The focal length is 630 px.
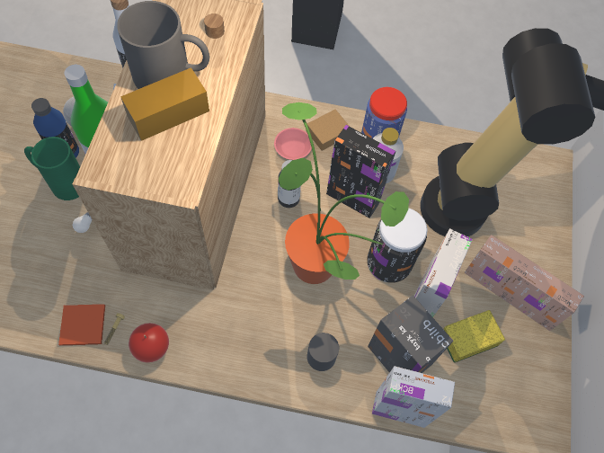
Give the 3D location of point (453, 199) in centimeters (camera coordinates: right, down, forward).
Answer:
(25.9, -4.5, 107.8)

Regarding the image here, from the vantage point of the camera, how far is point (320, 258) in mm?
1057

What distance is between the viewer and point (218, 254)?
3.576 ft

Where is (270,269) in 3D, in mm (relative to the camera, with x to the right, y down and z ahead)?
(-58, 78, 1151)

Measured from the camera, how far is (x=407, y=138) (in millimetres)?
1291

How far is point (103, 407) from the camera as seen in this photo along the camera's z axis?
1.84 meters

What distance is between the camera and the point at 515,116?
3.049ft

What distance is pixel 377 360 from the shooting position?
3.555 feet

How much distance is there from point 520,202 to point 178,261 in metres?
0.67

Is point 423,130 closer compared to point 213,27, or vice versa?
point 213,27

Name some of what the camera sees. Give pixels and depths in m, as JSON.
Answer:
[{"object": "bottle", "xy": [52, 123], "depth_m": 1.133}, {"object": "tile", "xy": [82, 324], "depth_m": 1.083}, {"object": "mug", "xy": [57, 174], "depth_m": 1.116}]

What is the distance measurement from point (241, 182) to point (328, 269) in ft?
1.04

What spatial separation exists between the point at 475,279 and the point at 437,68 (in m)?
1.49

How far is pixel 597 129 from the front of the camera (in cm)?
118.6

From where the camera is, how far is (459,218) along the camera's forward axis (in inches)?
44.92

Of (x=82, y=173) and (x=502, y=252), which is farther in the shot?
(x=502, y=252)

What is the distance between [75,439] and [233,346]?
0.97 meters

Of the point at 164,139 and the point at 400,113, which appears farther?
the point at 400,113
